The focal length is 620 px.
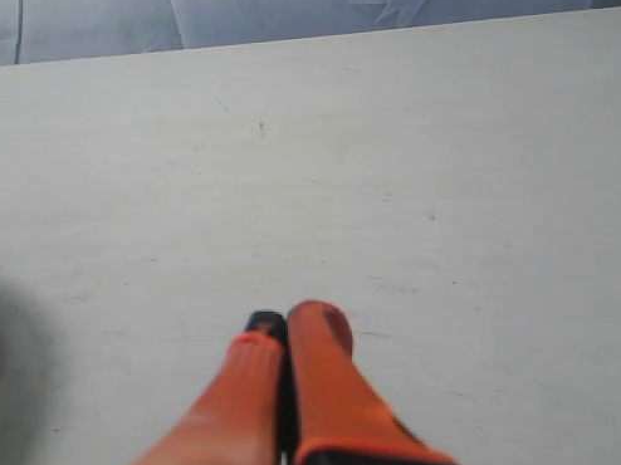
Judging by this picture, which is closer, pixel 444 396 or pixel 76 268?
pixel 444 396

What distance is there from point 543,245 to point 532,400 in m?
0.102

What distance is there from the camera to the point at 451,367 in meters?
0.304

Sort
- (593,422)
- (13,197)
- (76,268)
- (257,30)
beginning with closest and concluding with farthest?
(593,422), (76,268), (13,197), (257,30)

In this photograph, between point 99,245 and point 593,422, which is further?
point 99,245

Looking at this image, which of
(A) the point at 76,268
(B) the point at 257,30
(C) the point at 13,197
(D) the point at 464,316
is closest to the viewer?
(D) the point at 464,316

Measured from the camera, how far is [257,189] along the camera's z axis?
0.430 metres

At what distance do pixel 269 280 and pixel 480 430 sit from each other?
0.456 feet

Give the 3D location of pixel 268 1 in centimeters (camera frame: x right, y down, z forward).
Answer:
(-4.6, -25.3, 66.4)

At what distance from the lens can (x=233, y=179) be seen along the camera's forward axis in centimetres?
44.2

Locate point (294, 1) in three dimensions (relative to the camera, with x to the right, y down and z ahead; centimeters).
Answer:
(-1.7, -25.2, 66.2)

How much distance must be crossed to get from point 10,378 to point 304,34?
0.493m

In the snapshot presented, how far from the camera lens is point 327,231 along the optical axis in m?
0.387

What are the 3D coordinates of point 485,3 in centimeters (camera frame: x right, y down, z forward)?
(18.3, -24.0, 64.4)

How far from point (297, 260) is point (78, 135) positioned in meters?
0.261

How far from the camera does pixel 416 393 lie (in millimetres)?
295

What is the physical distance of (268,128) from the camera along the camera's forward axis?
1.608ft

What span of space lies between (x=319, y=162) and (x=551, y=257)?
0.170 meters

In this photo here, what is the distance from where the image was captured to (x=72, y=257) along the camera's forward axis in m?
0.396

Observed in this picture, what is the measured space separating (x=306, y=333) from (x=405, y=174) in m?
0.329

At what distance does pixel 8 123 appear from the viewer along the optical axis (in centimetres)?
55.2

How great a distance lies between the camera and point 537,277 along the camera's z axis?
341 millimetres

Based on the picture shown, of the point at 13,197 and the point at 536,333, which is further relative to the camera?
the point at 13,197
